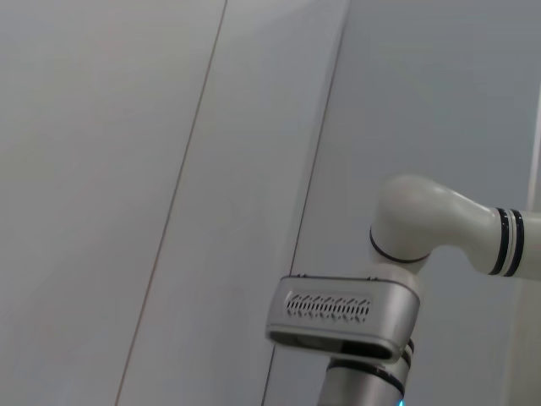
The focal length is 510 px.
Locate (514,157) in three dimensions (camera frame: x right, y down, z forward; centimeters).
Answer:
(42.7, -8.2, 89.1)

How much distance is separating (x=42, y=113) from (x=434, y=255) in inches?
26.35

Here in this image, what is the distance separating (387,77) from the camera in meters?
1.035

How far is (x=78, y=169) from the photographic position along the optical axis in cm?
53.9

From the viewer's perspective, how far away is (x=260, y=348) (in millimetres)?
926

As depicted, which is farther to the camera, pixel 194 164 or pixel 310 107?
pixel 310 107

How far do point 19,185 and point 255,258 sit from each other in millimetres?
467

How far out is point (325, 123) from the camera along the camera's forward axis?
1067mm

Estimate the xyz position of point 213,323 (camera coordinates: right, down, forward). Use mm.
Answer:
(-79, 181, 789)

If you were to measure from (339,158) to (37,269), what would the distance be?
2.172 ft

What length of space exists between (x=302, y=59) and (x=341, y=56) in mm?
168

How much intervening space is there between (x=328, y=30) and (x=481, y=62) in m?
0.299

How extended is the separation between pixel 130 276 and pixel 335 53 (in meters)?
0.690

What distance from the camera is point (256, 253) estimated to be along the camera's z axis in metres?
0.884

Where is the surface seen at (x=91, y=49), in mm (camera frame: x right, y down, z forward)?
(-181, -163, 544)

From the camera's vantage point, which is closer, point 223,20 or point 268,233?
point 223,20

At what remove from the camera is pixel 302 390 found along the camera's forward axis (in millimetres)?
927

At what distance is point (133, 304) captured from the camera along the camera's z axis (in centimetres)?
62.8

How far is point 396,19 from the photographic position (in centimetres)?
106.5

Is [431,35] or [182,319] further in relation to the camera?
[431,35]

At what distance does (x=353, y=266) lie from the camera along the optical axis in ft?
3.136

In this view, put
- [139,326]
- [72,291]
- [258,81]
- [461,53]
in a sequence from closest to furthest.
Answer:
[72,291], [139,326], [258,81], [461,53]

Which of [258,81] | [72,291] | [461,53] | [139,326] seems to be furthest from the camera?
[461,53]
